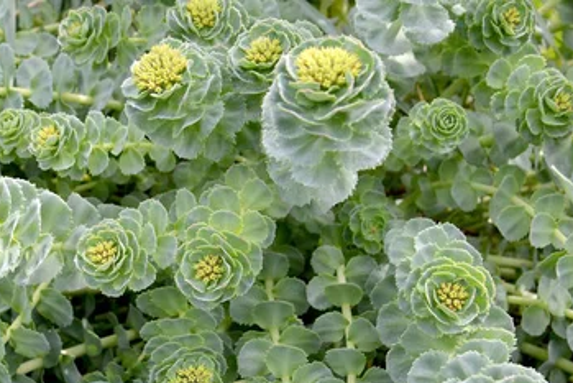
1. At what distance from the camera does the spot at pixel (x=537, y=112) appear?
0.658 m.
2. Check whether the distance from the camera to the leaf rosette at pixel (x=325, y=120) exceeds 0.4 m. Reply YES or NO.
YES.
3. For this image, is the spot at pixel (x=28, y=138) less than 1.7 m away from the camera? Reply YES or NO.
YES.
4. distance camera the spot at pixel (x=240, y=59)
0.622 m.
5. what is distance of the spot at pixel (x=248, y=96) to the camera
0.647 m.
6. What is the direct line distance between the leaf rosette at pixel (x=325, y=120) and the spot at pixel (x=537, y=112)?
0.133 m.
